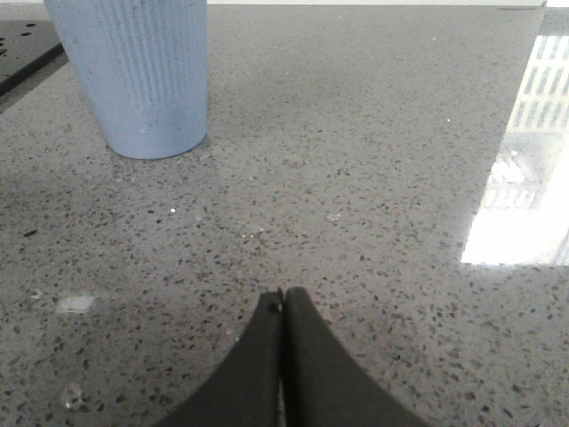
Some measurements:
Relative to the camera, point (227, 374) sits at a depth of 76 mm.
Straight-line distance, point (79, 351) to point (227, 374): 93 mm.
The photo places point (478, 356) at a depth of 145 mm.
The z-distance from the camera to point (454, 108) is 293 mm.
